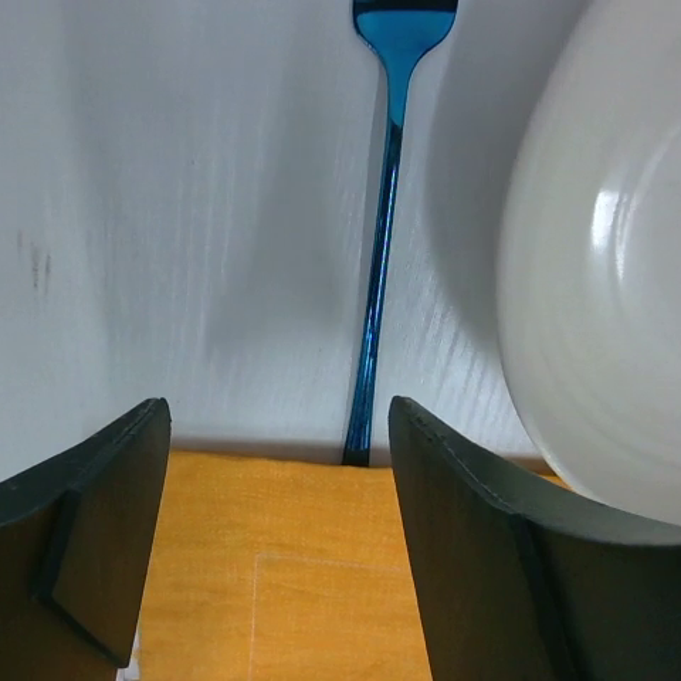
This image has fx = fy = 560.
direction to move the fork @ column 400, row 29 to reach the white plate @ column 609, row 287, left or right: right
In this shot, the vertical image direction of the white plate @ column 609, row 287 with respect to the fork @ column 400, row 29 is down.
